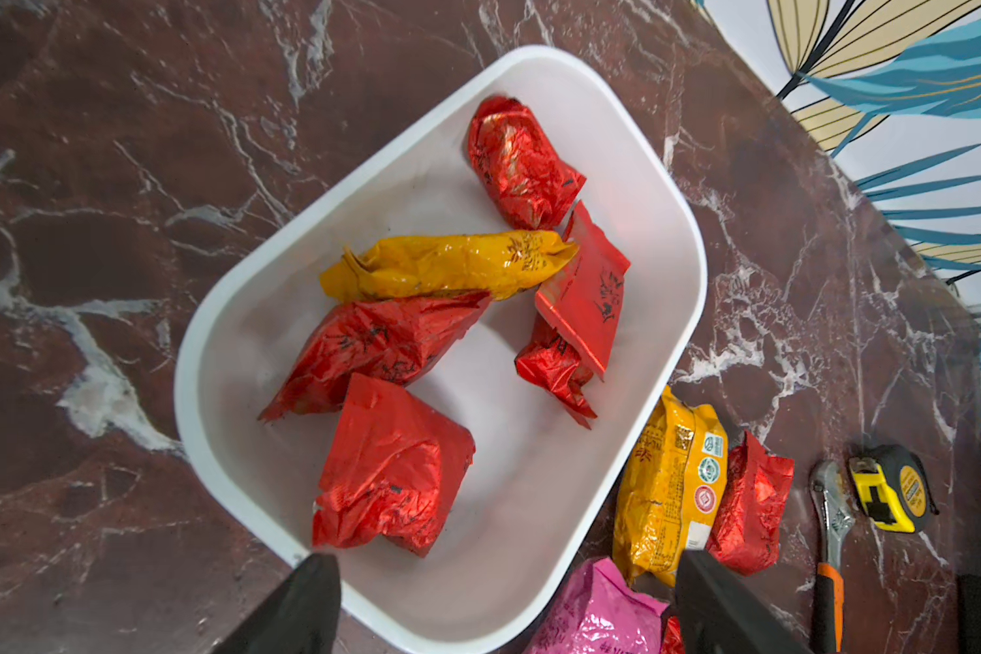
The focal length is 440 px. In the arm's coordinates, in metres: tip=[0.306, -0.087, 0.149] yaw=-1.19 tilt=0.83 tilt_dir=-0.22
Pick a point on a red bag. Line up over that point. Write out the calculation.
Red bag: at (392, 337)
Where the gripper would land: (384, 500)
Offset right in the picture ≈ 0.000 m
Offset up in the picture ≈ 0.059 m
Picture right, in the arm's axes = (cos(yaw), sin(yaw)) = (cos(-1.19), sin(-1.19)) = (0.372, -0.928)
Picture up, in the arm's axes = (-sin(yaw), cos(yaw)) = (0.928, 0.372)
Move = offset right · picture right + offset up · picture up = 0.000 · (0.372, -0.928) + 0.059 · (0.928, 0.372) = (0.055, 0.022) m
Goal = tip + move = (0.306, -0.087) + (0.055, 0.022) = (0.361, -0.065) m
Distance to move = √(0.055² + 0.022²) = 0.059 m
Lined up to begin with (within 0.02 m)? 0.059 ≥ 0.02, so no
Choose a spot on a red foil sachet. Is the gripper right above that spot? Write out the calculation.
Red foil sachet: at (531, 183)
Where the gripper would land: (384, 500)
Offset right in the picture ≈ 0.082 m
Offset up in the picture ≈ 0.151 m
Picture right, in the arm's axes = (cos(yaw), sin(yaw)) = (cos(-1.19), sin(-1.19)) = (0.372, -0.928)
Picture up, in the arm's axes = (-sin(yaw), cos(yaw)) = (0.928, 0.372)
Move = offset right · picture right + offset up · picture up = 0.082 · (0.372, -0.928) + 0.151 · (0.928, 0.372) = (0.171, -0.020) m
Goal = tip + move = (0.306, -0.087) + (0.171, -0.020) = (0.477, -0.107) m
Distance to move = √(0.171² + (-0.020)²) = 0.172 m
Lined up (within 0.02 m)? 0.172 ≥ 0.02, so no
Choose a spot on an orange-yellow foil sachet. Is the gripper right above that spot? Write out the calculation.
Orange-yellow foil sachet: at (501, 264)
Where the gripper would land: (384, 500)
Offset right in the picture ≈ 0.040 m
Offset up in the picture ≈ 0.089 m
Picture right, in the arm's axes = (cos(yaw), sin(yaw)) = (cos(-1.19), sin(-1.19)) = (0.372, -0.928)
Picture up, in the arm's axes = (-sin(yaw), cos(yaw)) = (0.928, 0.372)
Move = offset right · picture right + offset up · picture up = 0.040 · (0.372, -0.928) + 0.089 · (0.928, 0.372) = (0.097, -0.004) m
Goal = tip + move = (0.306, -0.087) + (0.097, -0.004) = (0.403, -0.091) m
Distance to move = √(0.097² + (-0.004)²) = 0.097 m
Lined up (within 0.02 m)? 0.097 ≥ 0.02, so no
